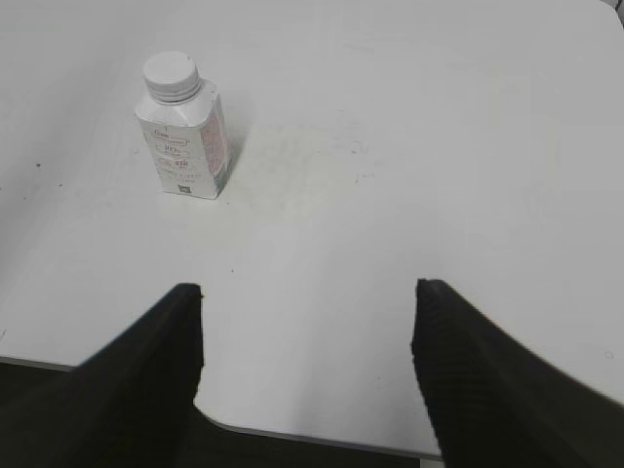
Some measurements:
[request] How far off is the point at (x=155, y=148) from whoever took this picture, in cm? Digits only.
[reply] 39.2
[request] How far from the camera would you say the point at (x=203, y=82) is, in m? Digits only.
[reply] 0.377
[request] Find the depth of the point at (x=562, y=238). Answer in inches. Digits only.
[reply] 16.2
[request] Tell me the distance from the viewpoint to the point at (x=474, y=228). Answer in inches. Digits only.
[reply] 16.4
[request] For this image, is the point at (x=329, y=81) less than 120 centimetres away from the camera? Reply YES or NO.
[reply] YES
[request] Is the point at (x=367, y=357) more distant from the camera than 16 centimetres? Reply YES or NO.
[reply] YES
